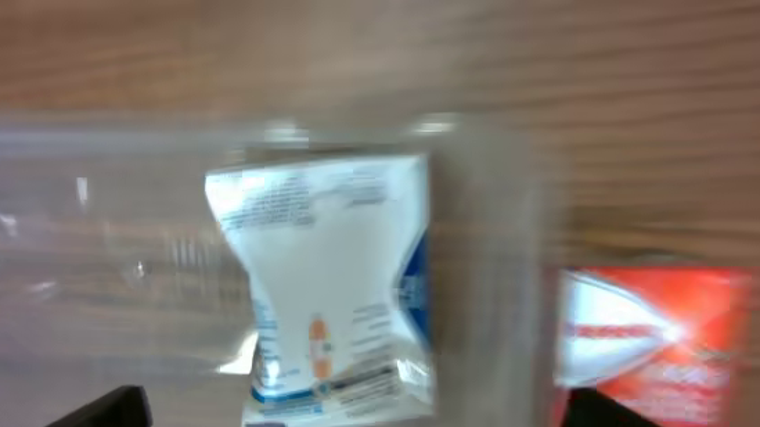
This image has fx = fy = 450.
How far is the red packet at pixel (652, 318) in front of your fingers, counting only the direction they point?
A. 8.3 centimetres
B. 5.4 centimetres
A
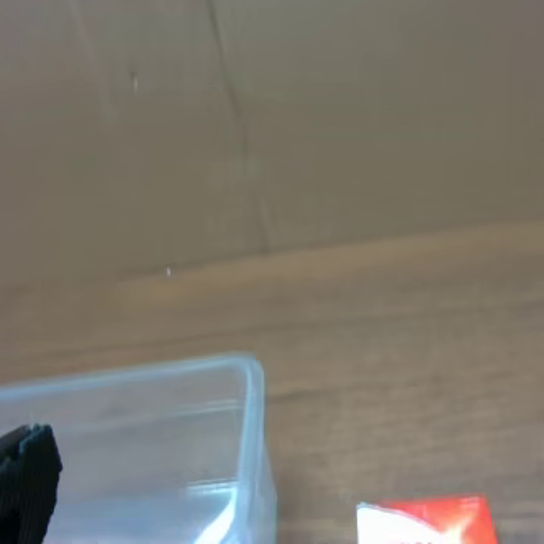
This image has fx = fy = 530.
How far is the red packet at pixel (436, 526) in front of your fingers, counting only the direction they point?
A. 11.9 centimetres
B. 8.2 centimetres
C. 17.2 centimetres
A
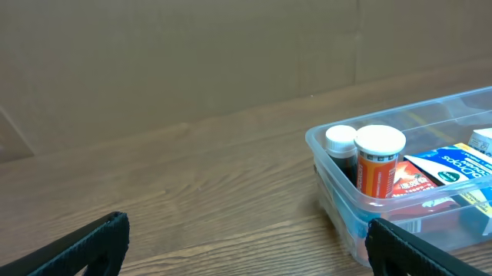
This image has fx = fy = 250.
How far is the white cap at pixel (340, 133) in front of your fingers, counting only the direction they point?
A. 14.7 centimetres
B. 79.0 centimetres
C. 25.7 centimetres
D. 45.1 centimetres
A
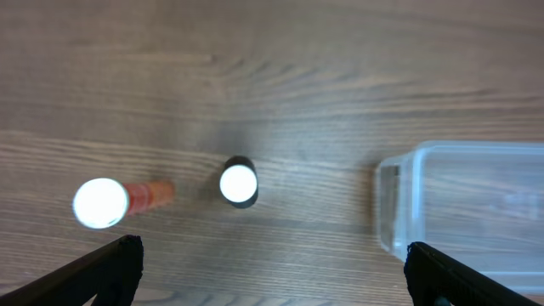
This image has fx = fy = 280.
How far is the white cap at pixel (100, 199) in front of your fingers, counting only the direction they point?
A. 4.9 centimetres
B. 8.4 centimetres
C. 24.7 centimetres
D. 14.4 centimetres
B
